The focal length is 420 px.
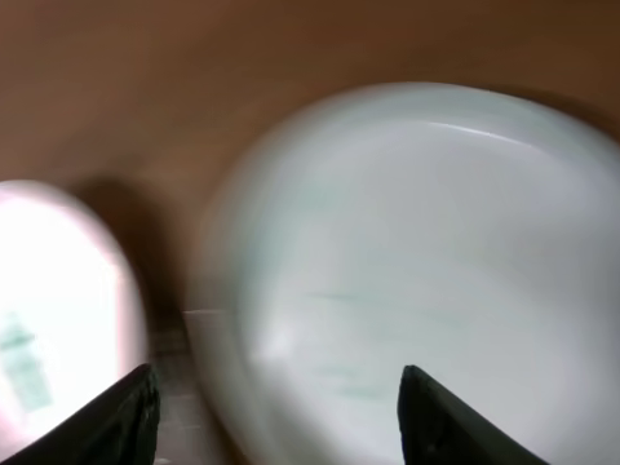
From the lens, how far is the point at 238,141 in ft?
0.770

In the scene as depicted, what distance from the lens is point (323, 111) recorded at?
219mm

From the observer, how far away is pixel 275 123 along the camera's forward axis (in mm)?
228

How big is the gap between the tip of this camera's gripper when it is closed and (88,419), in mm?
42

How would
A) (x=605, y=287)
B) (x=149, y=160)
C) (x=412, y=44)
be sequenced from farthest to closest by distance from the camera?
(x=149, y=160), (x=412, y=44), (x=605, y=287)

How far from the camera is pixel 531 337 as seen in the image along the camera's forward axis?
0.179 meters

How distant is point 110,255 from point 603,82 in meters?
0.261

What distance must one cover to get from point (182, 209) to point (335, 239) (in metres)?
0.095

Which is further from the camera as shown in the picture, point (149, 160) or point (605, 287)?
point (149, 160)

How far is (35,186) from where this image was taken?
285mm

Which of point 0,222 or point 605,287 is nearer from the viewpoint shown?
point 605,287

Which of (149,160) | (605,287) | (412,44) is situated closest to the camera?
(605,287)

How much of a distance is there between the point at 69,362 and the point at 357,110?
233 millimetres

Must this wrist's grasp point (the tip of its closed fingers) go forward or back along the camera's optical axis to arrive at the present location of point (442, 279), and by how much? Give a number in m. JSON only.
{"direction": "forward", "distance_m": 0.097}

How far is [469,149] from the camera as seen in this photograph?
193mm

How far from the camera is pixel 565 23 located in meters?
0.187

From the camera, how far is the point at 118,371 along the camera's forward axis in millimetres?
244

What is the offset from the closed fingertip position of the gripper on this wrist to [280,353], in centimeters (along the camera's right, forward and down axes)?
(-0.8, 11.8, 2.7)

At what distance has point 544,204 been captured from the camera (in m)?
0.182

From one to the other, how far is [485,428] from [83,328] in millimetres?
255

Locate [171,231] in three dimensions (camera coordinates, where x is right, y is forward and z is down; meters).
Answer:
(-0.083, 0.244, 0.000)

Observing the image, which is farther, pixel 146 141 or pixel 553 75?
pixel 146 141

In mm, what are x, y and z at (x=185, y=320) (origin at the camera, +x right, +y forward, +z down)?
(-72, 235, 51)

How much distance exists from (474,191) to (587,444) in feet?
0.353

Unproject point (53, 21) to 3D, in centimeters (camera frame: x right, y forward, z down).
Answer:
(-19.0, 29.4, -15.7)

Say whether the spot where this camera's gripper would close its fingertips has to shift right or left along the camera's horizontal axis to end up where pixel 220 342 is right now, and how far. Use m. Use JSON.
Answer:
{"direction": "left", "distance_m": 0.042}

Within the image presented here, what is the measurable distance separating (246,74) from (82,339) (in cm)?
19.2
